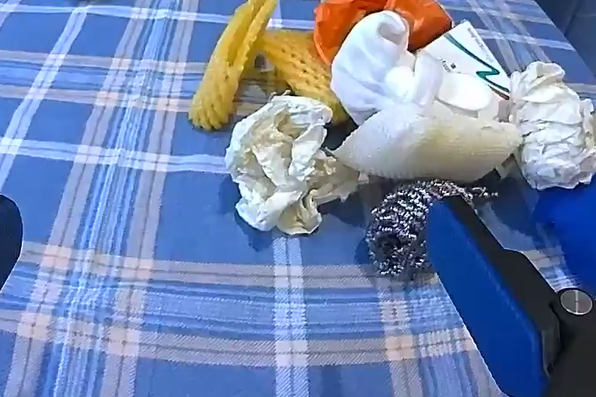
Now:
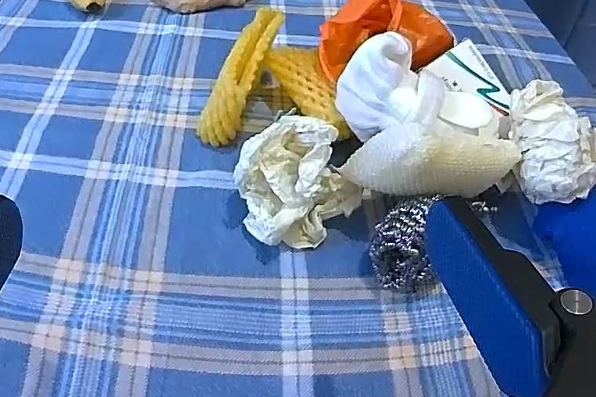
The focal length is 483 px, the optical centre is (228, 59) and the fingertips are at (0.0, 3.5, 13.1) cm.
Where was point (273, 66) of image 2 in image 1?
[266, 48]
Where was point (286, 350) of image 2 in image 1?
[279, 340]
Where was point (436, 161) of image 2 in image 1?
[434, 143]
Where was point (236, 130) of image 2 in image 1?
[228, 113]
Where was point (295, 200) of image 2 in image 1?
[289, 184]
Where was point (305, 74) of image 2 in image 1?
[300, 57]
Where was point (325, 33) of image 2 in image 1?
[320, 15]
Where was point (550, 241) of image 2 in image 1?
[552, 229]
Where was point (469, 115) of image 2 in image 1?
[468, 97]
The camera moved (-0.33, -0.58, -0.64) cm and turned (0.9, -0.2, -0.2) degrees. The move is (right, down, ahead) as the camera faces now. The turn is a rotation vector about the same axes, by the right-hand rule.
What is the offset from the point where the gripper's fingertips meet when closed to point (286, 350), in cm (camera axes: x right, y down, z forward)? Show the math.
In image 1: (279, 340)
Lens distortion: too large to triangulate
Estimated depth ≈ 17.7 cm
Right of the camera ≈ 2.5 cm
Down from the camera ≈ 12.4 cm
From the fingertips = (right, down, depth) − fingertips = (2.5, 12.4, 17.7) − (0.0, 3.5, 13.1) = (2.5, 8.9, 4.6) cm
Would closing now pinch that exact spot? no
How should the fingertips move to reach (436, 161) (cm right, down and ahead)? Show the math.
In image 1: (434, 143)
Lens distortion: too large to triangulate
Estimated depth ≈ 19.8 cm
Right of the camera ≈ 9.3 cm
Down from the camera ≈ 4.6 cm
From the fingertips = (right, down, depth) − fingertips = (9.3, 4.6, 19.8) − (0.0, 3.5, 13.1) = (9.3, 1.1, 6.7) cm
Would closing now pinch that exact spot? no
